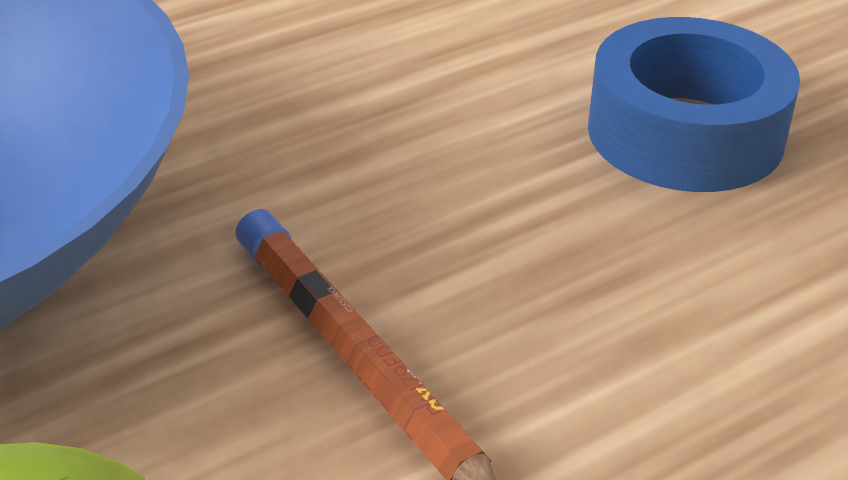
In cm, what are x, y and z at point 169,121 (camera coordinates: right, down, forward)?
(-5.0, -2.3, 25.8)

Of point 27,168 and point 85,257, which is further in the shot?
point 27,168

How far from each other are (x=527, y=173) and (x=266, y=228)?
0.068 m

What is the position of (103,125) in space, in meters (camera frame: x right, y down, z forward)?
(-0.072, -0.026, 0.297)

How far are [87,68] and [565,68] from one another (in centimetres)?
12.4

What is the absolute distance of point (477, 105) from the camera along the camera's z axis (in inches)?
13.29

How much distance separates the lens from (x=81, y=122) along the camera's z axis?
0.302m

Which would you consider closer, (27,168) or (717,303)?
(717,303)

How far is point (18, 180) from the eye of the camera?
302mm

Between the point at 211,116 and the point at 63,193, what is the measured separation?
5.1 centimetres

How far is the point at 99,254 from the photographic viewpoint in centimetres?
29.0

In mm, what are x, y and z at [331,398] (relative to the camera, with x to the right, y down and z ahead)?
(-18, 31, 257)

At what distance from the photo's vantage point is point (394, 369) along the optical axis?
0.251m

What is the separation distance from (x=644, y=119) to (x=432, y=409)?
0.097m

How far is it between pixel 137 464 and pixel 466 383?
0.065 metres

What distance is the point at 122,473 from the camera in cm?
17.8

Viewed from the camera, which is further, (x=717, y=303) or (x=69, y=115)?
(x=69, y=115)

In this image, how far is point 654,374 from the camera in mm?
264

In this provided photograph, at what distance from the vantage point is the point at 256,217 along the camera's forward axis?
28.5 cm

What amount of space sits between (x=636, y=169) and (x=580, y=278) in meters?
0.040

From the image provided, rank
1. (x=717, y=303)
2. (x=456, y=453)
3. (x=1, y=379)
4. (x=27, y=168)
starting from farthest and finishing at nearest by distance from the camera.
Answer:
(x=27, y=168), (x=717, y=303), (x=1, y=379), (x=456, y=453)

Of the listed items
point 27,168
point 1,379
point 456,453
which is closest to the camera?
point 456,453

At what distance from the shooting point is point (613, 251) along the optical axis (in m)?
0.293
